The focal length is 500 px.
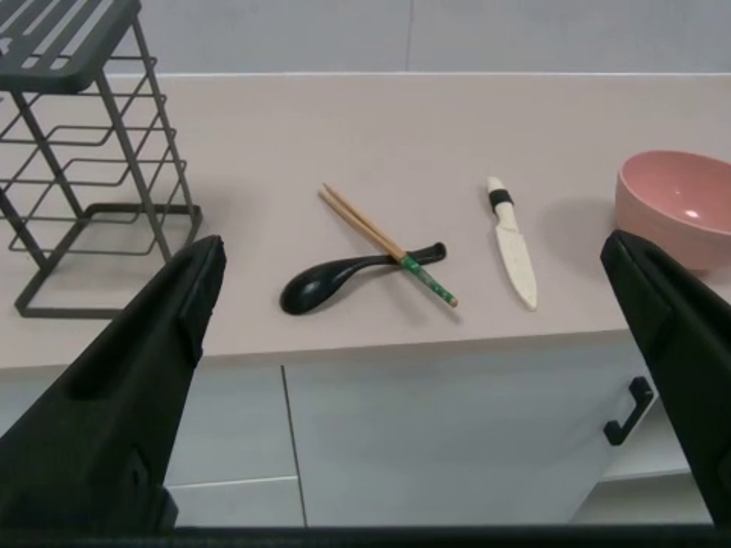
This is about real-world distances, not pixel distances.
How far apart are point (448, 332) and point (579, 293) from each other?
134 mm

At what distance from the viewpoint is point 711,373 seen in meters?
0.086

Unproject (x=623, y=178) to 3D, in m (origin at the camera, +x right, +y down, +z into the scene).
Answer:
(0.240, -0.088, 0.453)

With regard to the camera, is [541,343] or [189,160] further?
[189,160]

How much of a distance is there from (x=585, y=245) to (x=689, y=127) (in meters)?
0.400

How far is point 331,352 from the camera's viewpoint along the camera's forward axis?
39.0 cm

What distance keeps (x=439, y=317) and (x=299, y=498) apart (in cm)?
32.1

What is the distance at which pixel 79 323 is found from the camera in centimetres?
40.9

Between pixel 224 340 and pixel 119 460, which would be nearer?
pixel 119 460

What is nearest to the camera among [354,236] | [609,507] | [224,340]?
[224,340]

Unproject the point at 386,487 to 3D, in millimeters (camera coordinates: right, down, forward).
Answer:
(25, 256, 591)

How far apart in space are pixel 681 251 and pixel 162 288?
0.449 meters

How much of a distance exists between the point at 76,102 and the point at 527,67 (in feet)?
2.369

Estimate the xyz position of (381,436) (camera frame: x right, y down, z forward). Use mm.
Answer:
(16, 165, 503)

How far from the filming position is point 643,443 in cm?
71.3

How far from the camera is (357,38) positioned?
2.667 ft

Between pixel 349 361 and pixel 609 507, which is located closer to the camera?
pixel 349 361

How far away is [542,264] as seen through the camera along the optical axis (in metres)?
0.470

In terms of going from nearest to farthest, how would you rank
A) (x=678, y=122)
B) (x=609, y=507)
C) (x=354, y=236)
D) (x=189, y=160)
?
(x=354, y=236)
(x=189, y=160)
(x=678, y=122)
(x=609, y=507)

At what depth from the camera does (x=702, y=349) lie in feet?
0.291

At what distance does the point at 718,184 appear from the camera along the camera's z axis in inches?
19.35

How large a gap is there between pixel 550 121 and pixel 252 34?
18.99 inches

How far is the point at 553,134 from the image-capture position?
685mm
